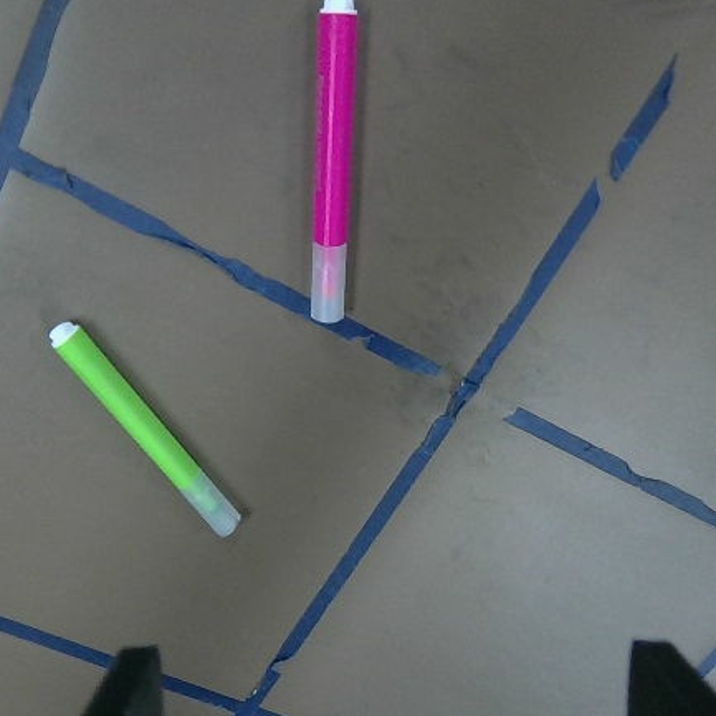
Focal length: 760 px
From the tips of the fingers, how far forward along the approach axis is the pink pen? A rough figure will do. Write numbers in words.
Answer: sixteen centimetres
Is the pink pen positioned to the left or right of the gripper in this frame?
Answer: left
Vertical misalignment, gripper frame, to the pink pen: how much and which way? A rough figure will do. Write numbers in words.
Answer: eighteen centimetres up
